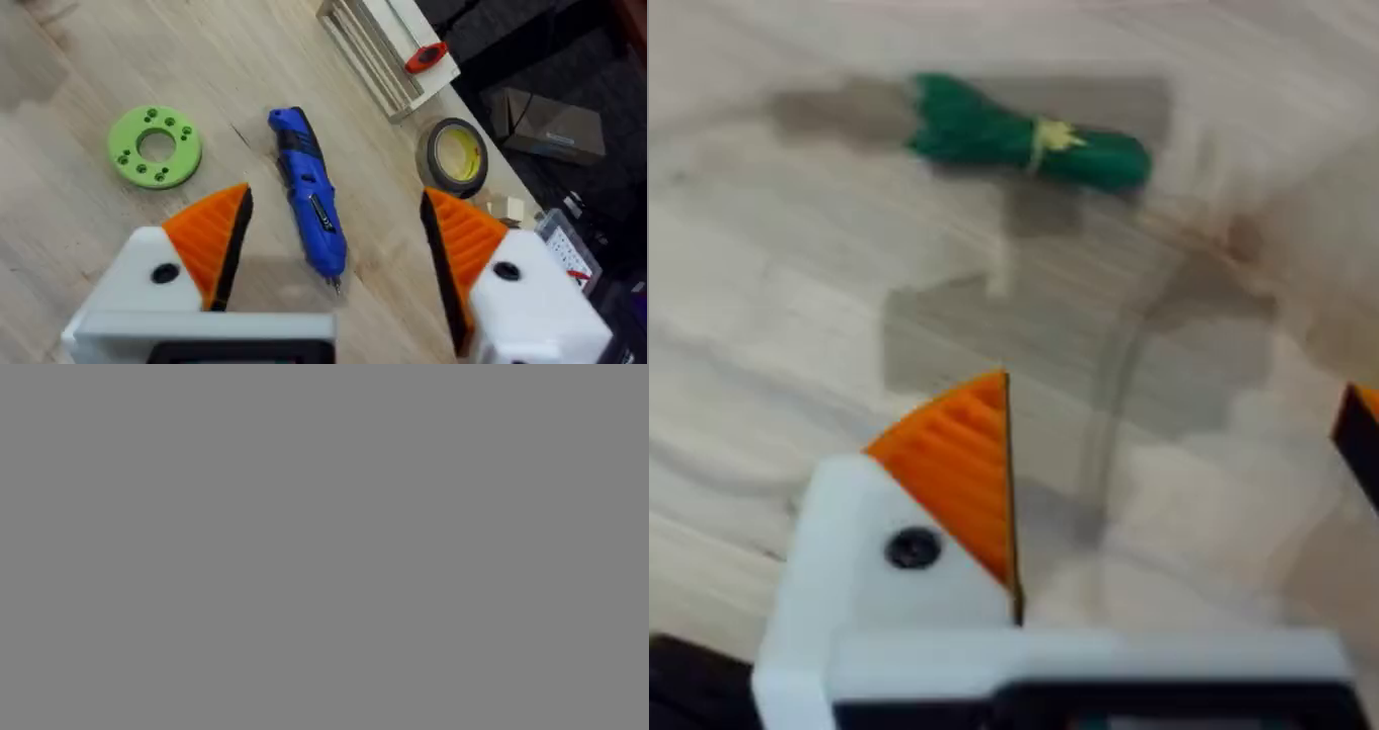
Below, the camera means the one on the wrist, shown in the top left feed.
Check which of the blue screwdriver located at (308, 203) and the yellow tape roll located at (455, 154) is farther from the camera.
yellow tape roll
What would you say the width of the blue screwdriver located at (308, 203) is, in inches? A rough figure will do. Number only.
2
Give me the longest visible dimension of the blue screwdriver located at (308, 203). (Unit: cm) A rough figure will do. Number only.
23
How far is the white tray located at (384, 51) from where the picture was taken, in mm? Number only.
486
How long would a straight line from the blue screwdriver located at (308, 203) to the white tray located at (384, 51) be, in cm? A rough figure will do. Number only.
23
